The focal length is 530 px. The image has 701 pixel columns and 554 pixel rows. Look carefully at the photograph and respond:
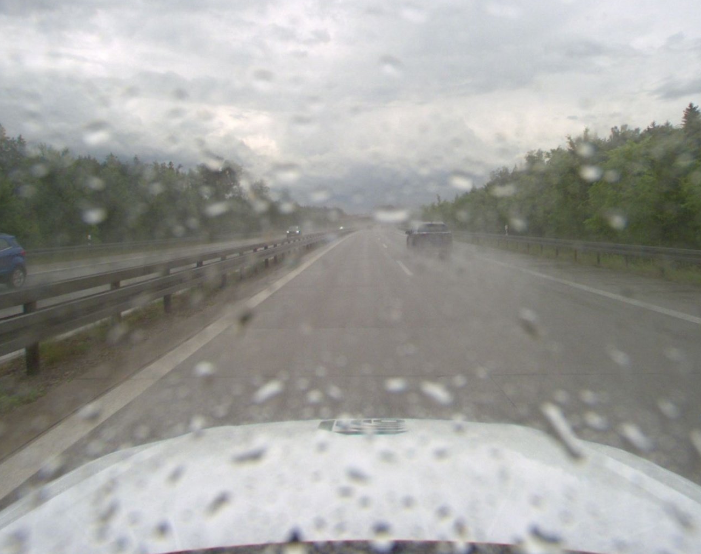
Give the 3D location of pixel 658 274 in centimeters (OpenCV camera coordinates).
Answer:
(833, -12, 1442)

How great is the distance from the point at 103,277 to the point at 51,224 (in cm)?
2994

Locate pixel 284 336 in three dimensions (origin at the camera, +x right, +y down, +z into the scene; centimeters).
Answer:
(-90, 75, 729)

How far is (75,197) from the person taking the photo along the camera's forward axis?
3493 cm

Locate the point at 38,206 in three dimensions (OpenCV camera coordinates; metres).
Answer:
(-19.16, -4.36, 32.38)

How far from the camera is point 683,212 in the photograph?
19041 millimetres

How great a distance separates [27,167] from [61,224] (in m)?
4.36

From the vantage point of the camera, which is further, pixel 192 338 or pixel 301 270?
pixel 301 270

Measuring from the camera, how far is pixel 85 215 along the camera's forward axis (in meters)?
35.9

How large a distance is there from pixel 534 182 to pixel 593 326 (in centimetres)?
2920

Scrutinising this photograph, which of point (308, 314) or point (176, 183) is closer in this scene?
point (308, 314)

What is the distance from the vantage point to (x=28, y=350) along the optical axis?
6052 millimetres

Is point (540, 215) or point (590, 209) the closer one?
point (590, 209)

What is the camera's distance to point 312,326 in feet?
26.1

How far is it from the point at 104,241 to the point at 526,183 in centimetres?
3147

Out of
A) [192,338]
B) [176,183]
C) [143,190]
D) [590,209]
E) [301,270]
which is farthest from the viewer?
[176,183]

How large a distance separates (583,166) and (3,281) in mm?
25539

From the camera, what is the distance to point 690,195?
18.1 meters

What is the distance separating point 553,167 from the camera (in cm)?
3009

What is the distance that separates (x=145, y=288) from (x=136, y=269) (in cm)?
43

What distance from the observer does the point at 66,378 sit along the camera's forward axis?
5.54 m

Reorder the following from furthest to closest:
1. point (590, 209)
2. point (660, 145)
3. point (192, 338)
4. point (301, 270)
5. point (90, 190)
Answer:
point (90, 190) > point (590, 209) > point (660, 145) > point (301, 270) > point (192, 338)

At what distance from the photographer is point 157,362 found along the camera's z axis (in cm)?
609
